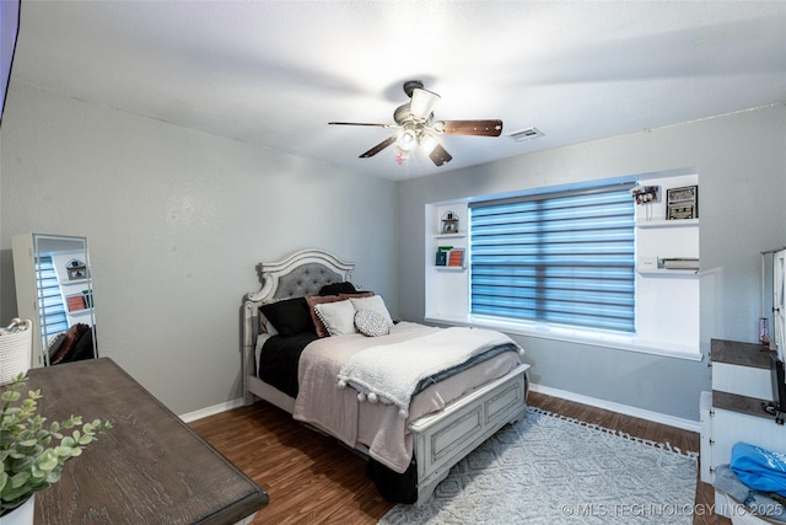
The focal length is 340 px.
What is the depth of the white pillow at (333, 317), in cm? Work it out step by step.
Endpoints: (315, 312), (356, 312)
Actual size ≈ 35.7 cm
Apparent size = 356 - 315 = 41 px
Distance = focal length * actual size / apparent size = 340 * 35.7 / 41 = 296.0 cm
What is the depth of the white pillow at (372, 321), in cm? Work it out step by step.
Endpoints: (354, 323), (389, 323)
Actual size ≈ 30.8 cm
Apparent size = 389 - 354 = 35 px
Distance = focal length * actual size / apparent size = 340 * 30.8 / 35 = 299.2 cm
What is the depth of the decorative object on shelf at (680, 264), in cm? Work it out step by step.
Endpoints: (657, 263), (699, 264)
Actual size ≈ 36.0 cm
Apparent size = sqrt((699 - 657)^2 + (264 - 263)^2) = 42 px
Distance = focal length * actual size / apparent size = 340 * 36.0 / 42 = 291.4 cm
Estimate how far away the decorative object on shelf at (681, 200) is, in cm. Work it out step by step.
Endpoints: (682, 186), (682, 219)
Actual size ≈ 28.5 cm
Apparent size = 219 - 186 = 33 px
Distance = focal length * actual size / apparent size = 340 * 28.5 / 33 = 293.6 cm
